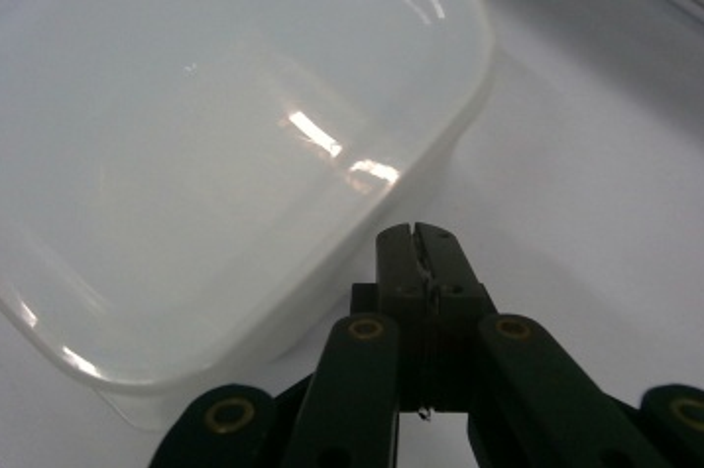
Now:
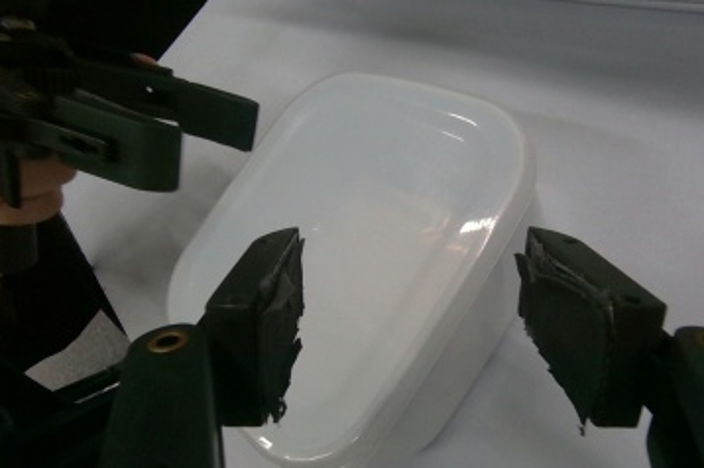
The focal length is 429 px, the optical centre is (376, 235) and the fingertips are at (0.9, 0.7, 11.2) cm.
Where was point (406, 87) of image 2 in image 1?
out of view
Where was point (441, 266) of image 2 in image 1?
[335, 194]
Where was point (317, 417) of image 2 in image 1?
[158, 326]
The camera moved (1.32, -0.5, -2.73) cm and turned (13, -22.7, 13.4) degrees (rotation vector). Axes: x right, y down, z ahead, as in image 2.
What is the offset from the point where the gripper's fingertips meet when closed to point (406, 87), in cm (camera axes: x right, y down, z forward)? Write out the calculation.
Same point in image 1: out of view, so can't triangulate
Depth by eye: about 15.0 cm
Right of the camera = (x - centre x) * depth / focal length = (406 - 376) * 15.0 / 429 = 1.0 cm
Down from the camera = (y - centre y) * depth / focal length = (87 - 235) * 15.0 / 429 = -5.2 cm
From the fingertips = (right, down, depth) - fingertips = (1.0, -5.2, 15.0) - (0.9, 0.7, 11.2) = (0.1, -5.9, 3.8) cm
Between the fingers? no
